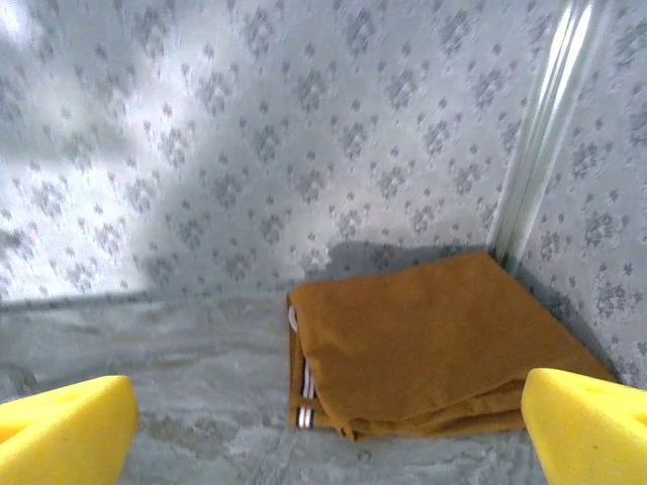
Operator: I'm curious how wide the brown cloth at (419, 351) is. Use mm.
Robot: 352 mm
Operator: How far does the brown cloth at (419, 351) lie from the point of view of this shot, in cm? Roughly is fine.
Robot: 47 cm
